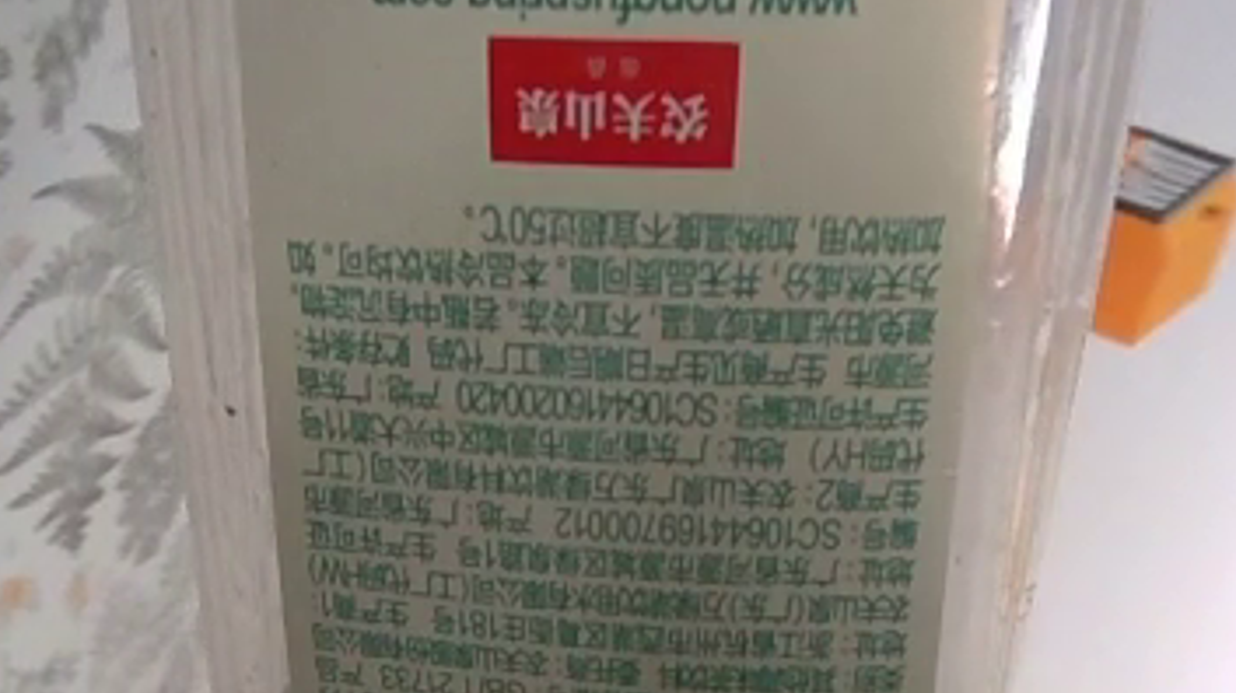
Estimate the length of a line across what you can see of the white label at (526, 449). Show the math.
Actual size ≈ 3.9 cm
Endpoints: (271, 449), (954, 449)
Apparent size = 954 - 271 = 683 px
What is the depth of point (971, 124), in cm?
7.0
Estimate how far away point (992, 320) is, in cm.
7.6
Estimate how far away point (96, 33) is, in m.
0.39
